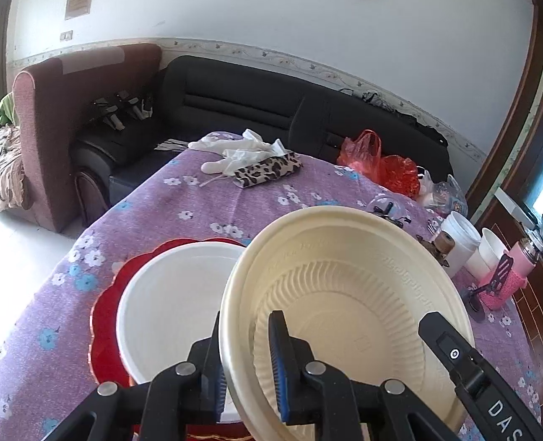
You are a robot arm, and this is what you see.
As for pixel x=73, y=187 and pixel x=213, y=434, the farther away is pixel x=73, y=187.
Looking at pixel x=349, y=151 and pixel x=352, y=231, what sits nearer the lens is pixel x=352, y=231.
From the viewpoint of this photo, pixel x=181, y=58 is 1270 millimetres away.
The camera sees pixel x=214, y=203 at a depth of 384 millimetres.
